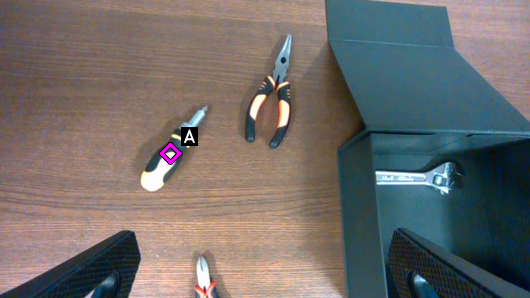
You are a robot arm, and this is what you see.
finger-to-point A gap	23 centimeters.
